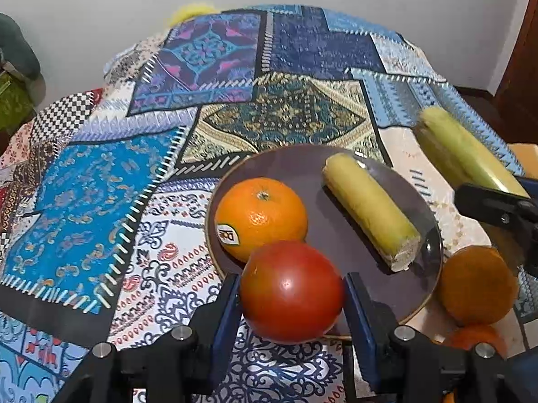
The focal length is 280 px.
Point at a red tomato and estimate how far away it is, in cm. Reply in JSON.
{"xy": [292, 291], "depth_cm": 9.7}
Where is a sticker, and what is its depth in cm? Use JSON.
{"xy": [228, 234], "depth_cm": 17.1}
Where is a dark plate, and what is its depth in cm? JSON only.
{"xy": [408, 298], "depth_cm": 18.4}
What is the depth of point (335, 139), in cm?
31.3
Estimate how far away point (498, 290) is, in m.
0.152
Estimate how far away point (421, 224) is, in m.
0.230
